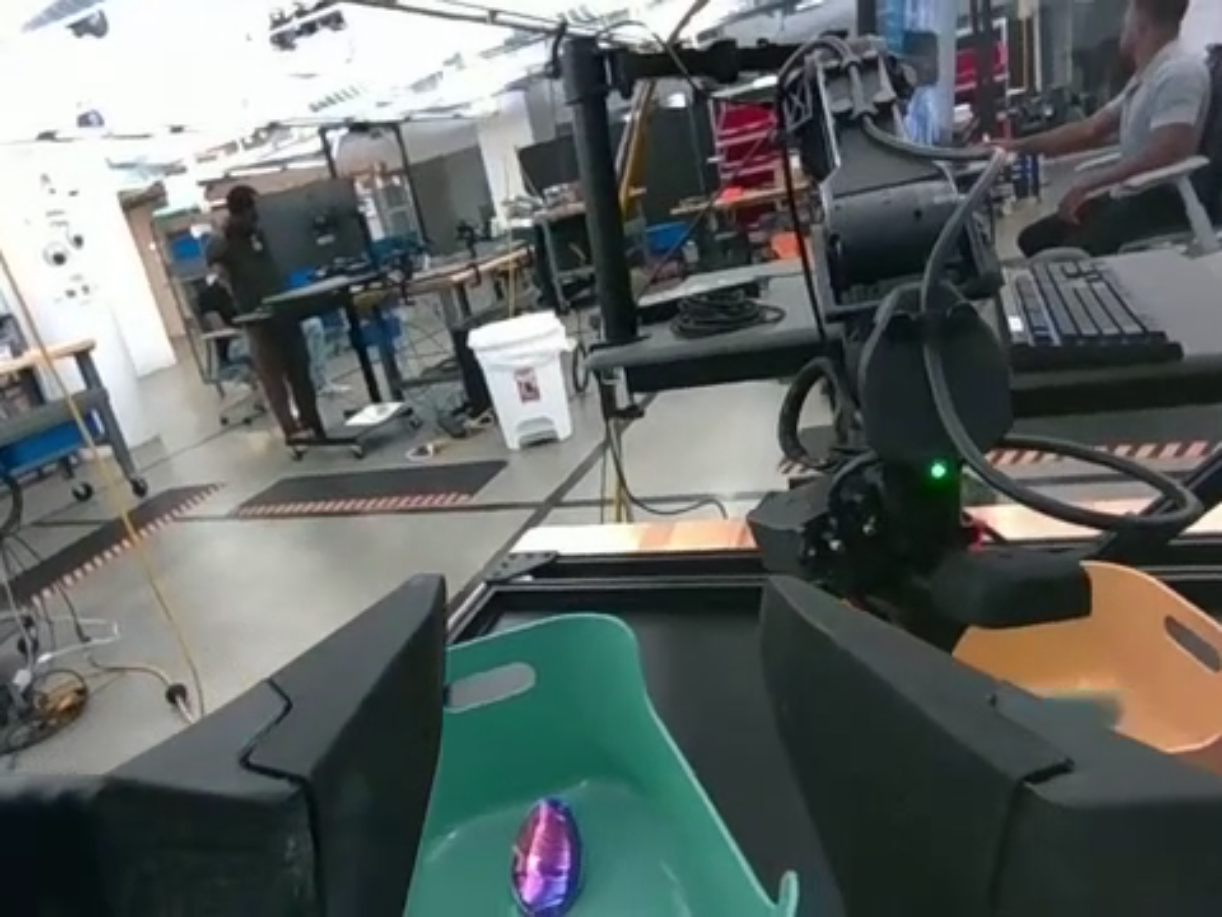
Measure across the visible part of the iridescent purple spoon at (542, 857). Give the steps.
Actual size ≈ 3.7 cm
Edges: (512, 857), (579, 857)
Size in the image = 579 - 512 = 67 px
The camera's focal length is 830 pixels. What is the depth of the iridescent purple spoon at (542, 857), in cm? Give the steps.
Depth = focal length × actual size / size in the image = 830 × 3.7 / 67 = 45.8 cm
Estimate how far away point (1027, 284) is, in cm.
114.2
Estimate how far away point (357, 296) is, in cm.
460.2
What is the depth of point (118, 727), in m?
2.447
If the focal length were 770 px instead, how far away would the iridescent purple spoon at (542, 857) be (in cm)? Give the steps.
Depth = focal length × actual size / size in the image = 770 × 3.7 / 67 = 42.5 cm
